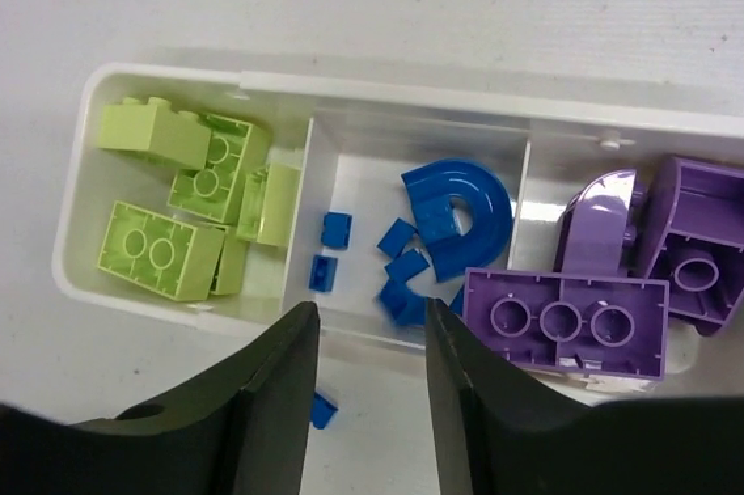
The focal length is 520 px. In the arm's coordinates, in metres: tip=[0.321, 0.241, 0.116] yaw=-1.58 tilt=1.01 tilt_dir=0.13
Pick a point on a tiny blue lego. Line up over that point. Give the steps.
Tiny blue lego: pixel (410, 263)
Where the gripper would land: (418, 310)
Offset right in the picture ≈ -0.001 m
Offset up in the picture ≈ 0.020 m
Picture right, in the arm's axes = (cos(yaw), sin(yaw)) = (cos(-1.58), sin(-1.58)) = (-0.009, -1.000)
Picture up, in the arm's axes = (-sin(yaw), cos(yaw)) = (1.000, -0.009)
Move = offset right × picture right + offset up × picture up = -0.001 × (-0.009, -1.000) + 0.020 × (1.000, -0.009) = (0.020, 0.001) m
New position = tip + move = (0.321, 0.241) + (0.020, 0.001) = (0.341, 0.242) m
Length of the move = √(0.020² + 0.001²) = 0.02002 m
Lined up before the move (within 0.02 m)? 0.02002 ≥ 0.02, so no
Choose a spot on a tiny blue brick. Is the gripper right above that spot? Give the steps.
Tiny blue brick: pixel (324, 267)
Where the gripper would land: (418, 310)
Offset right in the picture ≈ -0.043 m
Offset up in the picture ≈ 0.020 m
Picture right, in the arm's axes = (cos(yaw), sin(yaw)) = (cos(-1.58), sin(-1.58)) = (-0.009, -1.000)
Picture up, in the arm's axes = (-sin(yaw), cos(yaw)) = (1.000, -0.009)
Move = offset right × picture right + offset up × picture up = -0.043 × (-0.009, -1.000) + 0.020 × (1.000, -0.009) = (0.020, 0.043) m
New position = tip + move = (0.321, 0.241) + (0.020, 0.043) = (0.341, 0.284) m
Length of the move = √(0.020² + 0.043²) = 0.047 m
Lined up (within 0.02 m)? 0.047 ≥ 0.02, so no
